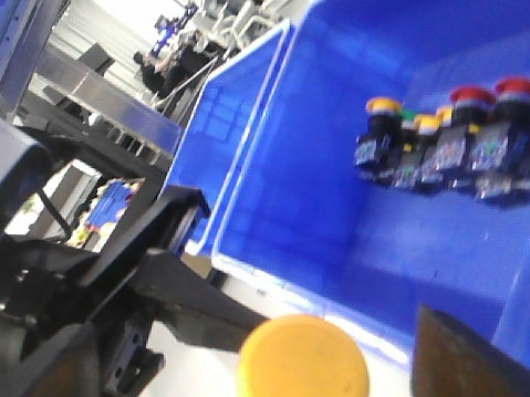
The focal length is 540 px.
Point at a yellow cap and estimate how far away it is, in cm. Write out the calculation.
Position in the image: (303, 373)
Edge pixels: (238, 383), (369, 383)
Size in pixels = 369 - 238 = 131 px
True size: about 3.8 cm
Distance = focal length * true size / size in pixels = 540 * 3.8 / 131 = 15.7 cm
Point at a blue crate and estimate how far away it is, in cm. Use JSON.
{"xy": [414, 28], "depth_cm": 58.3}
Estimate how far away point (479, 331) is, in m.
0.441
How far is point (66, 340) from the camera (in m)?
0.102
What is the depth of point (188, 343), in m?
0.244
